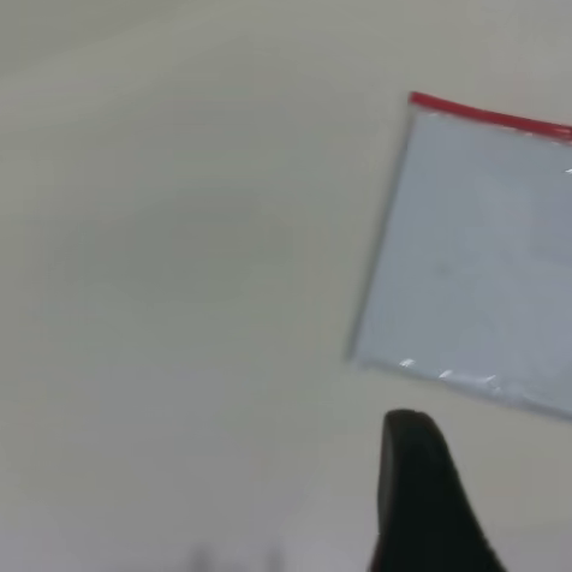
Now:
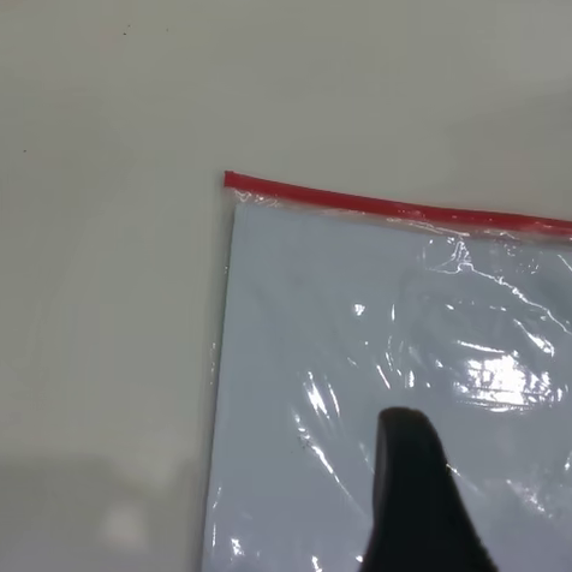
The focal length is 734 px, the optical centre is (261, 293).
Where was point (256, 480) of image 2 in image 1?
[404, 298]
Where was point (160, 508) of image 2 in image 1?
[332, 303]
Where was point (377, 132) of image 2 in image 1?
[539, 75]
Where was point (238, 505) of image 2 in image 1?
[388, 312]
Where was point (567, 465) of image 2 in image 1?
out of view
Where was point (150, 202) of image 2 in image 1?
[354, 108]
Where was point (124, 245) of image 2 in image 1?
[331, 134]
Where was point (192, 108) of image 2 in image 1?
[394, 49]
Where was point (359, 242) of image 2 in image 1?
[511, 149]
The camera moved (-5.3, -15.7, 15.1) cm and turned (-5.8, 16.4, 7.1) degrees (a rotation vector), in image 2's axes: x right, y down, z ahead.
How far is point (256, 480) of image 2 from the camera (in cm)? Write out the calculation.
Same point in image 1: (404, 298)
Lens distortion: small
Corrected for the turn = (404, 298) rotated by (5.8, -16.4, -7.1) degrees = (187, 219)
Disparity in y = 219 - 480 = -261 px
Pixels from centre = 219 - 293 = -74 px
Depth = (focal length * move down - pixels from centre * move ahead) / disparity = (734 * (-15.7) - (-74) * 15.1) / (-261) = (-11523.8 - (-1117.4)) / (-261) = -10406.4 / (-261) = 39.9 cm
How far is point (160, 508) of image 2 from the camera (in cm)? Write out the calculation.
Same point in image 1: (332, 303)
Lens distortion: small
Corrected for the turn = (332, 303) rotated by (5.8, -16.4, -7.1) degrees = (116, 232)
Disparity in y = 232 - 508 = -276 px
Pixels from centre = 232 - 293 = -61 px
Depth = (focal length * move down - pixels from centre * move ahead) / disparity = (734 * (-15.7) - (-61) * 15.1) / (-276) = (-11523.8 - (-921.1)) / (-276) = -10602.7 / (-276) = 38.4 cm
